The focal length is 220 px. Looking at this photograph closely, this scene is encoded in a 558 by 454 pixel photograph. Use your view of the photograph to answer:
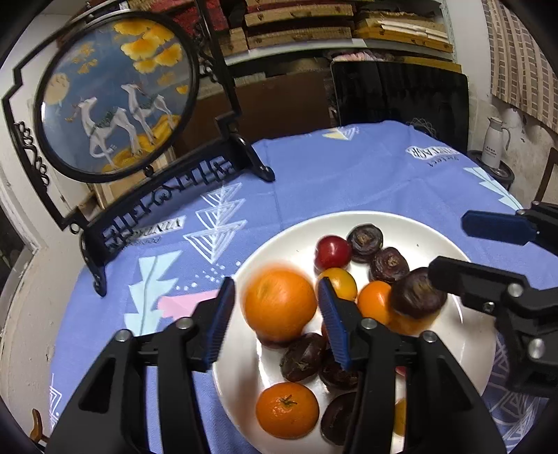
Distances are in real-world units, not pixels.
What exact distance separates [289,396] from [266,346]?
64mm

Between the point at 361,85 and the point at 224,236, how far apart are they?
38.90 inches

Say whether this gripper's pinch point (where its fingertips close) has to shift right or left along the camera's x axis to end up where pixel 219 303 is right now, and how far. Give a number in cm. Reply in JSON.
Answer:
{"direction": "left", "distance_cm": 2.6}

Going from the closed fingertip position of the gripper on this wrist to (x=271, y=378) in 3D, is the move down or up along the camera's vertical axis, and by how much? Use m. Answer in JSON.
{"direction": "down", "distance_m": 0.089}

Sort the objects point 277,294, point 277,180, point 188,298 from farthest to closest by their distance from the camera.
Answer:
point 277,180
point 188,298
point 277,294

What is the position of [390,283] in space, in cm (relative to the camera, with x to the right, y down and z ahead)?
(10.4, 4.9, 17.1)

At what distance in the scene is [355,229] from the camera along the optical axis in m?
0.217

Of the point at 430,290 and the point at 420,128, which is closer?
the point at 430,290

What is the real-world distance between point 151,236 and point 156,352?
13.35 inches

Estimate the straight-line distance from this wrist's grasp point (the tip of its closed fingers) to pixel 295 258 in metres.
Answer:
0.100

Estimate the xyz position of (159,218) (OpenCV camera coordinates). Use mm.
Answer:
(-225, -20, 370)

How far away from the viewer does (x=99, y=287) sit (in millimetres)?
258

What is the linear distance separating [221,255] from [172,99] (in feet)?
0.882

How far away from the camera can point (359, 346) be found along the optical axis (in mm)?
66

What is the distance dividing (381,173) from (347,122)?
2.527 feet

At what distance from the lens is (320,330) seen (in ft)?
0.569

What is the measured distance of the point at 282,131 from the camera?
1023 millimetres

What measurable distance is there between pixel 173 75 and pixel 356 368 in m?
0.411

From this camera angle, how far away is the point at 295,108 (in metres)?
0.954

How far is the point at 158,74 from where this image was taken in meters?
0.240

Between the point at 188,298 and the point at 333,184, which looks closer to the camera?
the point at 188,298

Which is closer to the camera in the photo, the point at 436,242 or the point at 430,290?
the point at 430,290

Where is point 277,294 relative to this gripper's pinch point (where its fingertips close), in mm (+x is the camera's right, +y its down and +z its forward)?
(1, -4, -32)

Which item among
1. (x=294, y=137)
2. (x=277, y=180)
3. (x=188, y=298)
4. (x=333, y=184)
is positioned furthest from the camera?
(x=294, y=137)

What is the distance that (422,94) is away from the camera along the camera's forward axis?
0.785 meters

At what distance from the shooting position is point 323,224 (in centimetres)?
23.4

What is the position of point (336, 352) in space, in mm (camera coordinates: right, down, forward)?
(24, 49, 73)
